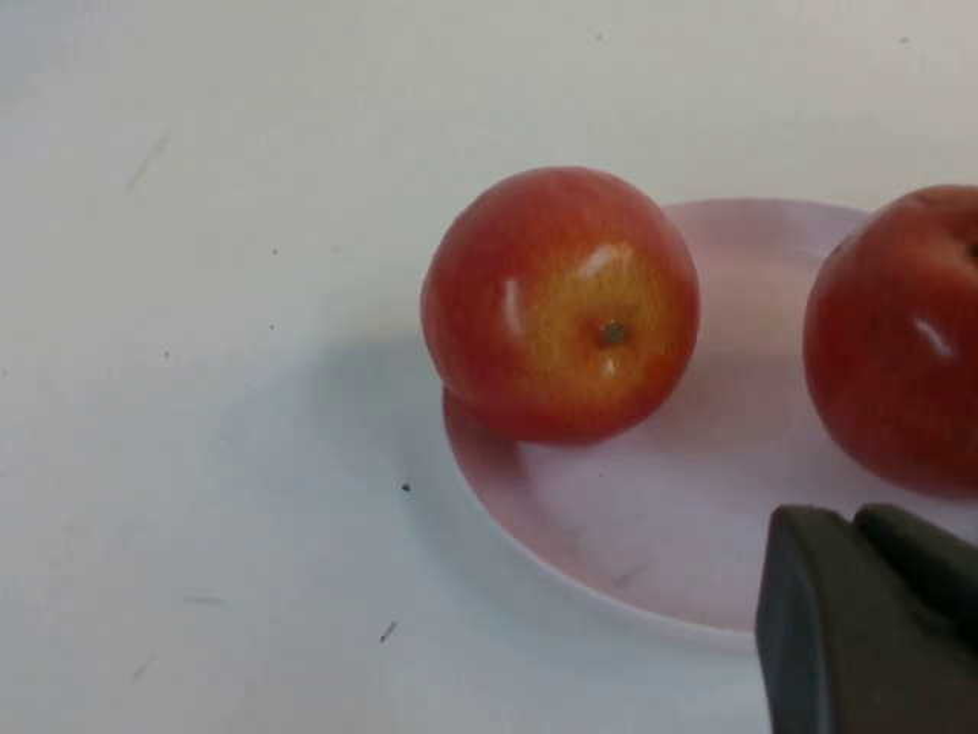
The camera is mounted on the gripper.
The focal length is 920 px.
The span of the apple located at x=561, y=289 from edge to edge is 7.3 cm.
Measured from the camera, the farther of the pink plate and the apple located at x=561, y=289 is the pink plate.
